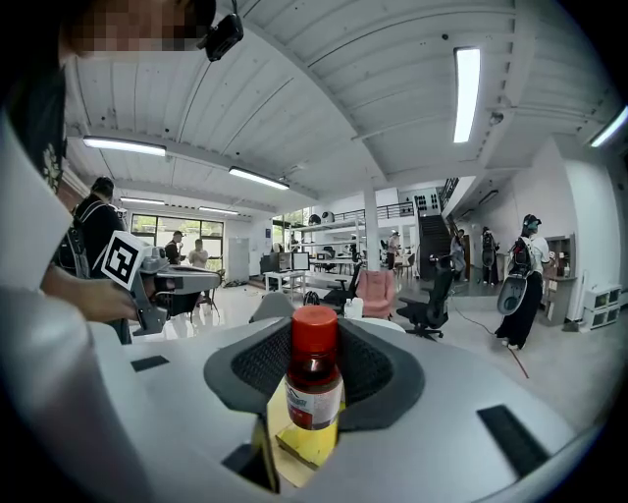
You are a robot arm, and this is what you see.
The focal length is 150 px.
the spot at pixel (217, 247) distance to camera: 558.6cm
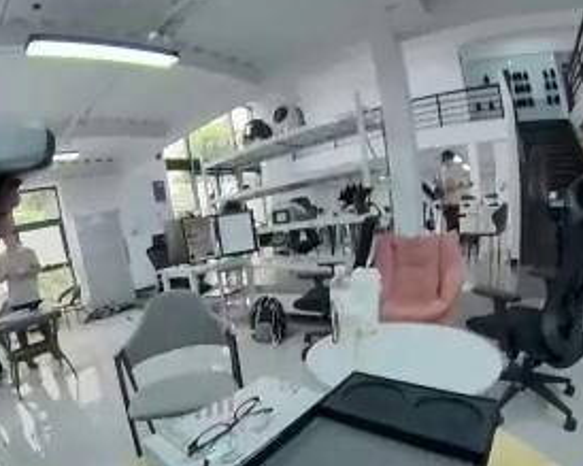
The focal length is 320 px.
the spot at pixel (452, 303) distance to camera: 201.2cm
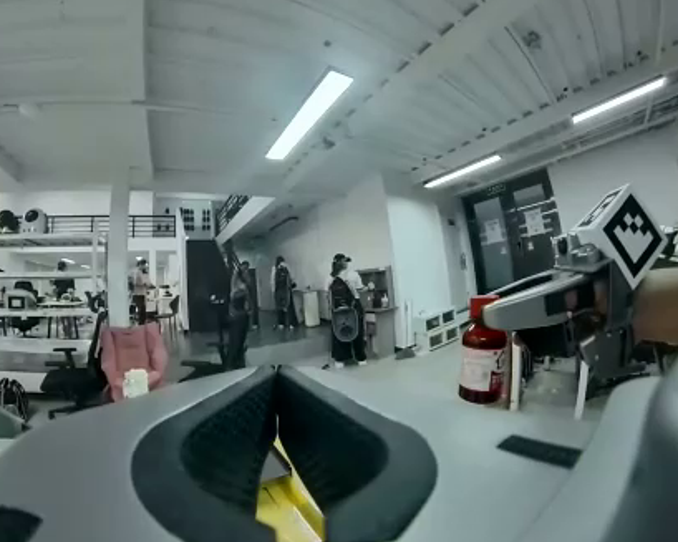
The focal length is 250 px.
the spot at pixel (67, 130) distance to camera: 133.1cm
